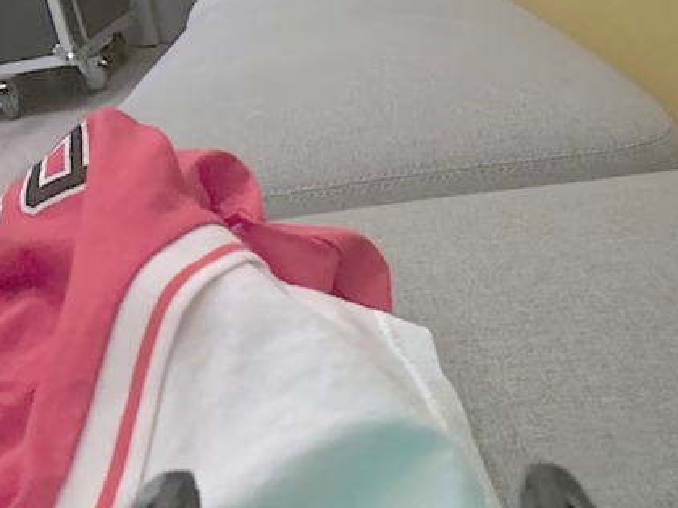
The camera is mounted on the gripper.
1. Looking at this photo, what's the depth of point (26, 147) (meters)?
2.346
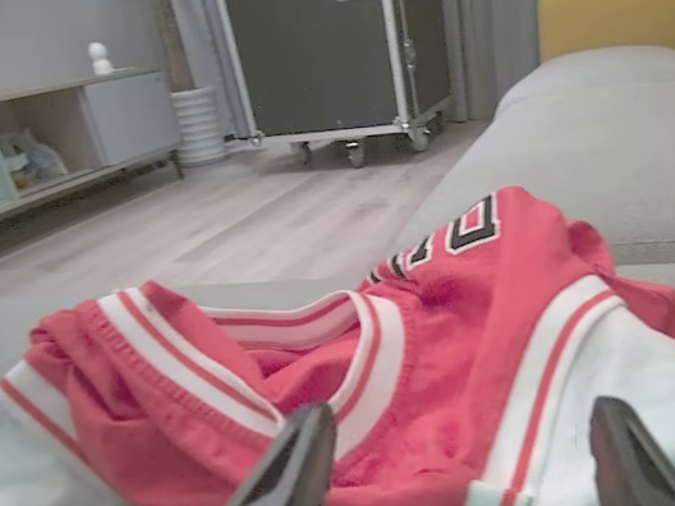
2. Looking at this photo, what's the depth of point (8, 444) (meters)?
0.256
